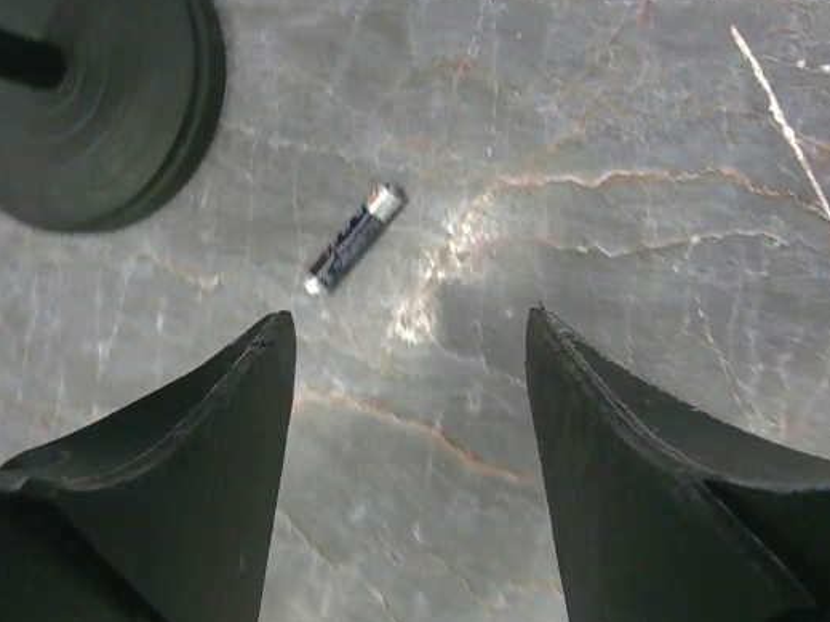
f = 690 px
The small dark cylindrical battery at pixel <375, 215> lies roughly 7.9 centimetres from the fingertips.
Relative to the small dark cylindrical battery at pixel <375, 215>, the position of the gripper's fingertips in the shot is lower.
